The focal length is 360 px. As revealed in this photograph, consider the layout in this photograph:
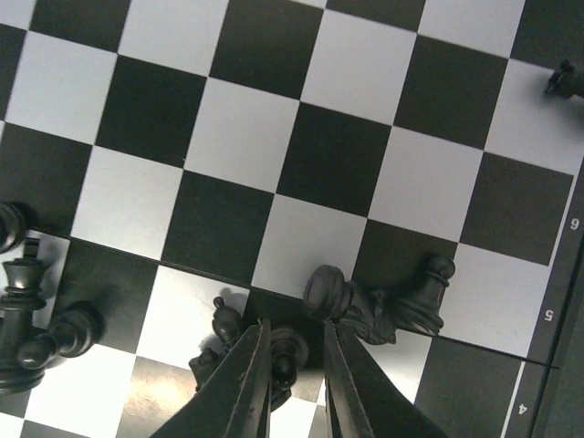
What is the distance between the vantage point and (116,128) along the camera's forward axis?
118 mm

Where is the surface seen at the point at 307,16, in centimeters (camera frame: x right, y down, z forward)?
(0.6, -6.7, 11.7)

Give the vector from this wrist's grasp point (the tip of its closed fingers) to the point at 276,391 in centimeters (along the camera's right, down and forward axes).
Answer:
(-0.6, 1.8, 1.0)

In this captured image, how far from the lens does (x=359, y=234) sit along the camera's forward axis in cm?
11.8

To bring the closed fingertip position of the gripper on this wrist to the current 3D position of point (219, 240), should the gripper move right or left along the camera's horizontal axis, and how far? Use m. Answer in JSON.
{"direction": "left", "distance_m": 0.026}

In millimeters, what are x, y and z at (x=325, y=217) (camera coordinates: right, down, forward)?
(12, -1, 118)

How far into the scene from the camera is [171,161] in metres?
0.118

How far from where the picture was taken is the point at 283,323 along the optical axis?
118 millimetres

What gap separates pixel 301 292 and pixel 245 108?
0.064m

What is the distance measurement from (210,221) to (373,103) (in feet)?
0.218

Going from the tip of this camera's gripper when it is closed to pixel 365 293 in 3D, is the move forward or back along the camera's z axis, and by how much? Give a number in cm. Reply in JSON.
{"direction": "forward", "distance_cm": 1.9}

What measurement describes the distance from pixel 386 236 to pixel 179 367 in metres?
0.082

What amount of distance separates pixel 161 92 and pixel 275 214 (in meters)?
0.056

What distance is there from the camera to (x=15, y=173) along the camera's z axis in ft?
0.391

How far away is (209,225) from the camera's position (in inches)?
4.66

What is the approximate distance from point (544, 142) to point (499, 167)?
0.017 m

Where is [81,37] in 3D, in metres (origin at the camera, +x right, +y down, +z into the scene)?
(-0.069, -0.061, 0.118)

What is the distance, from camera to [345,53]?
0.117m

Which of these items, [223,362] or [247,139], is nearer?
[223,362]

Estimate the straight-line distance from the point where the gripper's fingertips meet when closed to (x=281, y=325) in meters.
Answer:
0.024

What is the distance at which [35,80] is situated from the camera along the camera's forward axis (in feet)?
0.389

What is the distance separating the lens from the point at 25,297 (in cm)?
11.0

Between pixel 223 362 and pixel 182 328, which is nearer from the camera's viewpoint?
pixel 223 362

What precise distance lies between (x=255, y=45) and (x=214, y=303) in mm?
86
